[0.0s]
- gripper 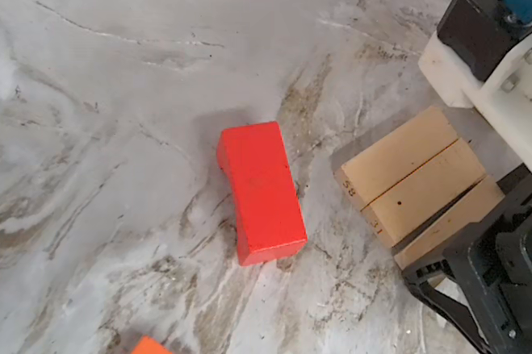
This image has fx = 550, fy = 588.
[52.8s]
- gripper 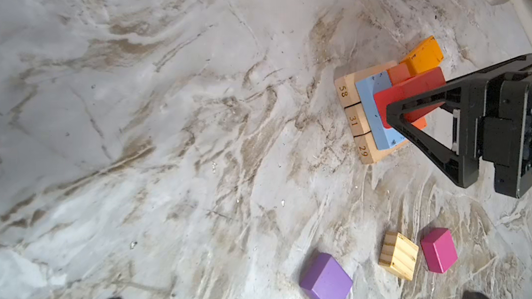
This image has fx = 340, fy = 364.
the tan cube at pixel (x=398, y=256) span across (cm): 3.5
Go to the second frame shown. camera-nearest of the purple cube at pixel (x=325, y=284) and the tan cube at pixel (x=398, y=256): purple cube
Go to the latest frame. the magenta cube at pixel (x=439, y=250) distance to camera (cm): 32.4
